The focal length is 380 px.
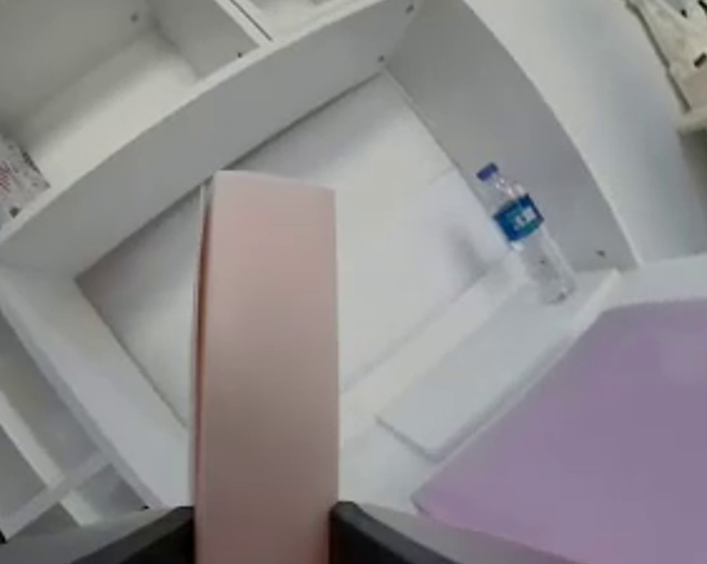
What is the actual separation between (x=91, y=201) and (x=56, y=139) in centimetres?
29.9

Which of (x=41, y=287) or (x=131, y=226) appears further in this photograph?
(x=131, y=226)

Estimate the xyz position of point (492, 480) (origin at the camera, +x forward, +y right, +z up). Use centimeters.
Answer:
(29.4, 12.2, -16.2)

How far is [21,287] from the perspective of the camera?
0.32 metres

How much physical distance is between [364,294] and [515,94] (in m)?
0.40

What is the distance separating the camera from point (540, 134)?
1.800 ft

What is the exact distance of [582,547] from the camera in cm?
19.5

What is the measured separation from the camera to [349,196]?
690 mm

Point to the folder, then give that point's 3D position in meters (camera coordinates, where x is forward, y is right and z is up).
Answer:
(264, 442), at (0.098, -0.024, -0.045)

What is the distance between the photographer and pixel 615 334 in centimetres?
37.6

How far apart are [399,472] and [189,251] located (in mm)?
477

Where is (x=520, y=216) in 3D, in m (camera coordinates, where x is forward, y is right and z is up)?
(0.556, 0.245, 0.097)

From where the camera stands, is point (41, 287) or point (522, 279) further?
point (522, 279)

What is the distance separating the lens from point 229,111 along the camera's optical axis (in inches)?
17.78

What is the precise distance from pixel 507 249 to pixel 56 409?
2.962 ft

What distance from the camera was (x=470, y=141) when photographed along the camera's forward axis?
672 mm

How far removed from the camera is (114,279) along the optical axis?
0.56 metres
